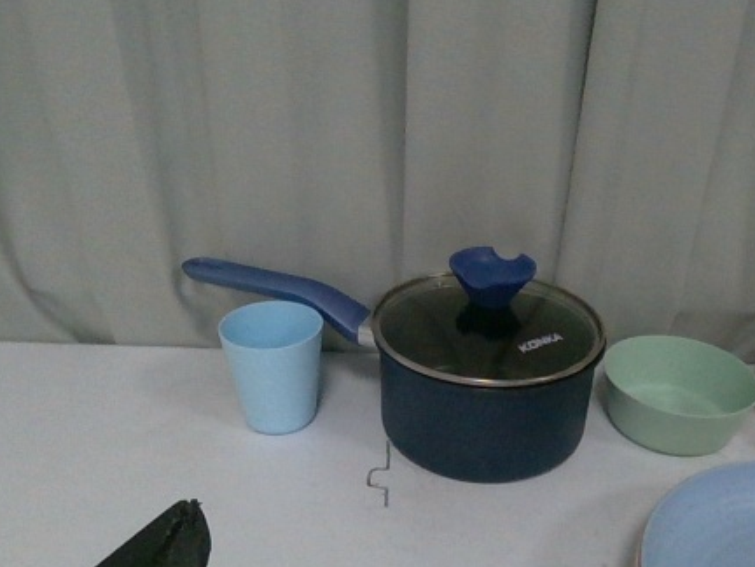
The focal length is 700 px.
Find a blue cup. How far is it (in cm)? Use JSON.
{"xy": [280, 377], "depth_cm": 50.6}
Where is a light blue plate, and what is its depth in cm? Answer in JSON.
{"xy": [706, 552], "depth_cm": 42.6}
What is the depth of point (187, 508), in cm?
9.5
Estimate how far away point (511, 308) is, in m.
0.519
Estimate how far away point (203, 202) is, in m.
0.555
